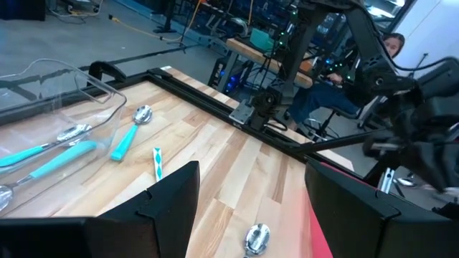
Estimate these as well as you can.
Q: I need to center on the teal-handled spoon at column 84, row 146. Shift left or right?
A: left
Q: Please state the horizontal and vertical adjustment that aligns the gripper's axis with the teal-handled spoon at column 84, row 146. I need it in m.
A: left 0.258, then down 0.101
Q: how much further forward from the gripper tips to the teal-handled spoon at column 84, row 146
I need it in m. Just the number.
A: 0.258
